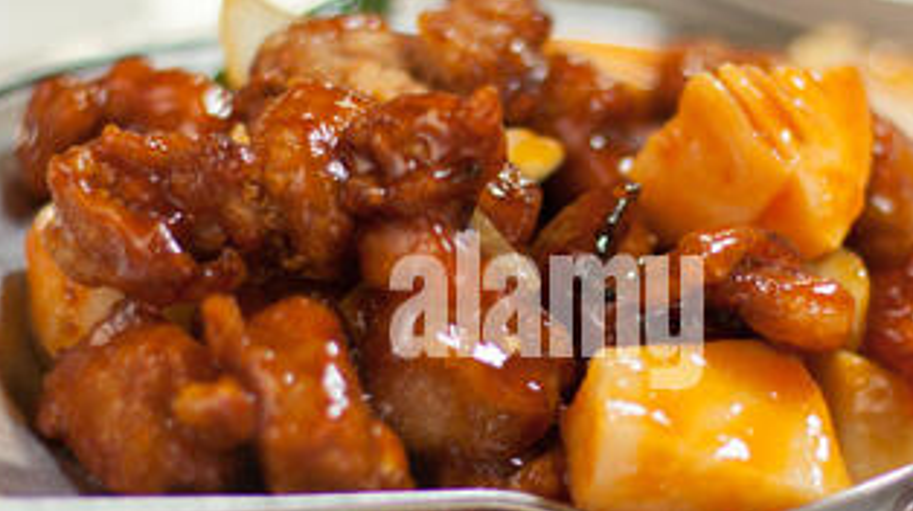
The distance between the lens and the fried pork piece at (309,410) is 0.287 m.
